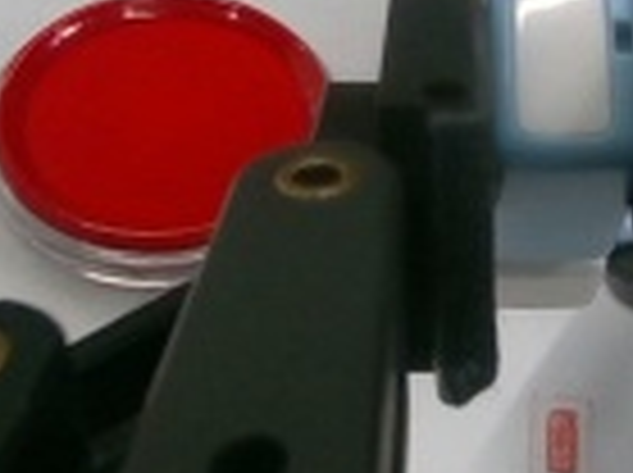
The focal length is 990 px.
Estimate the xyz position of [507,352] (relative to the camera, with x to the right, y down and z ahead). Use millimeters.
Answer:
(43, 26, 221)

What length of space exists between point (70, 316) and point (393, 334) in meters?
0.165

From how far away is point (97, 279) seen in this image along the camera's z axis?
0.225 metres

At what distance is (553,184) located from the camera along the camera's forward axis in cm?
10.0

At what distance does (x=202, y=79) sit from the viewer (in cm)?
24.2

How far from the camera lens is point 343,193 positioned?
78 millimetres

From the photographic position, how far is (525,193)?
102mm

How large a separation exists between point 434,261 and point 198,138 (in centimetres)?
15.1

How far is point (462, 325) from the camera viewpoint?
9.1 centimetres

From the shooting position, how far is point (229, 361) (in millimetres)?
63

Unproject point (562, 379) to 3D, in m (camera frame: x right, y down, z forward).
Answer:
(0.054, 0.032, 0.217)

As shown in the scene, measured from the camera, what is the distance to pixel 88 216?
218mm

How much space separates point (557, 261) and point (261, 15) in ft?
0.497

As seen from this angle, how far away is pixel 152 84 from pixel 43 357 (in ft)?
0.593

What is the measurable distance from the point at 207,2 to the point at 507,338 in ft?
0.367

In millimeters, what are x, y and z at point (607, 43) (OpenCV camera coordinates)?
(30, -20, 98)

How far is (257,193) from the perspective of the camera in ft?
0.260
